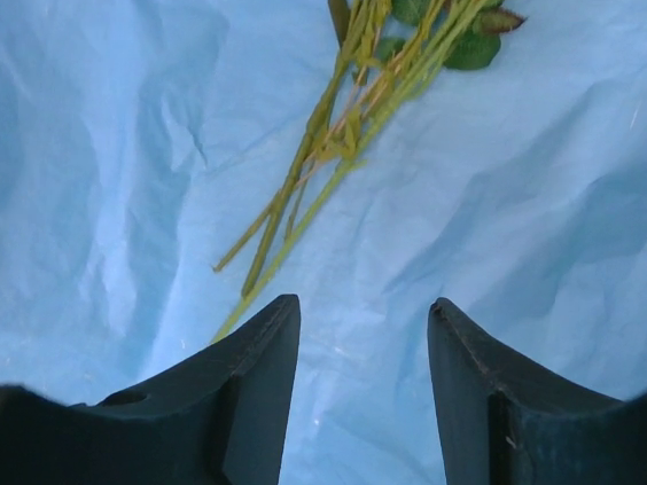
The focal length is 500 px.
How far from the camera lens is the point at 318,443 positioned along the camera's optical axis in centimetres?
33.9

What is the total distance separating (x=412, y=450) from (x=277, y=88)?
9.77 inches

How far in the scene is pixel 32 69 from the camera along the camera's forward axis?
345 mm

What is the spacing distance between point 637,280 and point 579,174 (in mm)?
70

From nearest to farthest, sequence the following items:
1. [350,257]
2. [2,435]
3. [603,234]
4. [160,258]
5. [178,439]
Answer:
[2,435] < [178,439] < [603,234] < [350,257] < [160,258]

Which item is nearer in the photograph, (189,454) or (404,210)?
(189,454)

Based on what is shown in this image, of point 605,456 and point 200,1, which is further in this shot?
point 200,1

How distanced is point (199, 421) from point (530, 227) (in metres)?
0.259

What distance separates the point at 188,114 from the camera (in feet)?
1.127

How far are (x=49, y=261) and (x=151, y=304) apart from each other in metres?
0.077

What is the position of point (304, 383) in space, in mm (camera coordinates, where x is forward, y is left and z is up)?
(338, 12, -96)

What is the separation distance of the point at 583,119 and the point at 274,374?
9.65 inches

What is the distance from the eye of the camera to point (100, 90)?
0.356 meters

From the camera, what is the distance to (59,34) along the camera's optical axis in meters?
0.342

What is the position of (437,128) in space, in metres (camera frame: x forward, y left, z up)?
(0.294, -0.069, 0.068)

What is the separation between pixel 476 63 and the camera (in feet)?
0.908

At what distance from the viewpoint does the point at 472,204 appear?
0.292 meters

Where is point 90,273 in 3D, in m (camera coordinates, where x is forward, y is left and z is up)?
(0.376, 0.168, -0.023)

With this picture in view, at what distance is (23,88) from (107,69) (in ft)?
0.175

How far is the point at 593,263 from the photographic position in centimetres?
27.6

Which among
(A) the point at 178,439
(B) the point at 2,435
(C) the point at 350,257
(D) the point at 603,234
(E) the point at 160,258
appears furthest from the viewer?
(E) the point at 160,258

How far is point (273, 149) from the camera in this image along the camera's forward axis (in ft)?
1.078
